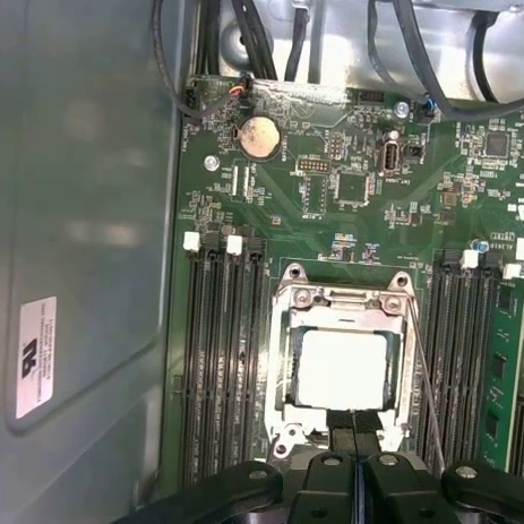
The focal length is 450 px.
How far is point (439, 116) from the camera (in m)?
0.234
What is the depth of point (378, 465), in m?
0.114
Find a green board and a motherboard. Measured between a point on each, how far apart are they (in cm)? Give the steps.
Green board: at (319, 206), depth ≈ 23.4 cm
Motherboard: at (357, 229), depth ≈ 23.5 cm
Gap in the image plane ≈ 2.3 cm
Depth gap = 23.5 − 23.4 = 0.1 cm
Total distance = √(gap in the image plane² + depth gap²) = √(2.3² + 0.1²) = 2.3 cm
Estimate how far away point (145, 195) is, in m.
0.194
